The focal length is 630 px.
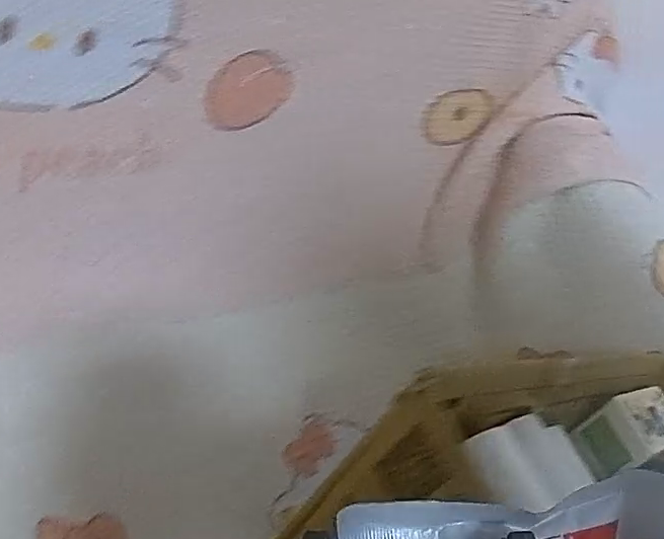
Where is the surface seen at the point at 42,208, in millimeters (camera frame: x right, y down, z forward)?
(-197, -49, 392)

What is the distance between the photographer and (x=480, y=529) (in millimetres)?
119

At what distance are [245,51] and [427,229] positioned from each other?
0.254 metres

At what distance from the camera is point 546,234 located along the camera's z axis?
523 mm

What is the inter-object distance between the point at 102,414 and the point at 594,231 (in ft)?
1.328

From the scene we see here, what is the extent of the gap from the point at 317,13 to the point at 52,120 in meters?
0.207

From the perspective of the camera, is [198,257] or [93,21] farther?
[198,257]

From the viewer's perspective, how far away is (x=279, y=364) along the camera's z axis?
48.3 centimetres

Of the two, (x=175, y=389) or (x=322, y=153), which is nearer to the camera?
(x=175, y=389)

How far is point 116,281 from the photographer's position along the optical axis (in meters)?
0.433

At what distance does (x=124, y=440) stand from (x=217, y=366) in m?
0.101

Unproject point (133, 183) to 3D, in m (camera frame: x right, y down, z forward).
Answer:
(-0.142, -0.065, 0.431)

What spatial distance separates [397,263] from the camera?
1.956 ft

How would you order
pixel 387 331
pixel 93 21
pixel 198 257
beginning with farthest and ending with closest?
pixel 387 331
pixel 198 257
pixel 93 21

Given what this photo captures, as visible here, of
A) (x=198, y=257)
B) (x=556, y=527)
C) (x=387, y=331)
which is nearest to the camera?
(x=556, y=527)

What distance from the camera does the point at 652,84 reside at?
0.572m

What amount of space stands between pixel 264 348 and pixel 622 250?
30.2 cm

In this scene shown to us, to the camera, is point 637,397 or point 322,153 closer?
point 637,397

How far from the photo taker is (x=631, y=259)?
0.470m

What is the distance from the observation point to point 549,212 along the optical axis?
52.3cm

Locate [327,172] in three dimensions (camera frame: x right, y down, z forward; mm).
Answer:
(-5, -82, 526)

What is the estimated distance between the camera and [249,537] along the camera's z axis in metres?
0.362

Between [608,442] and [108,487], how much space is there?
0.321 metres
